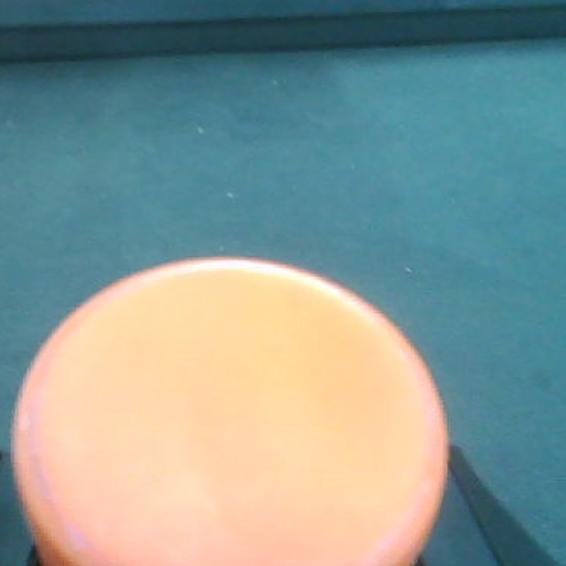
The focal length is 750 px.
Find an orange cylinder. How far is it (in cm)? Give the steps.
Position in the image: (230, 446)
Opposite edges: (15, 470), (445, 470)
Size in pixels = 445 - 15 = 430 px
Physical size ≈ 4.6 cm
Depth = focal length * physical size / size in pixels = 750 * 4.6 / 430 = 8.0 cm
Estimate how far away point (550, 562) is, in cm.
8.8
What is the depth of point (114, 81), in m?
0.828
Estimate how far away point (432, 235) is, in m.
0.616
